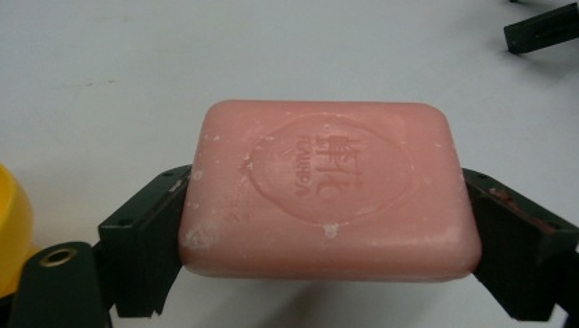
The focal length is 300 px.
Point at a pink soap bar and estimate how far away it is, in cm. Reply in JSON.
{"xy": [328, 197], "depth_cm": 7.4}
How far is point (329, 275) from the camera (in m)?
0.071
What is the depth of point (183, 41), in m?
0.220
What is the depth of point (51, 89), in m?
0.191
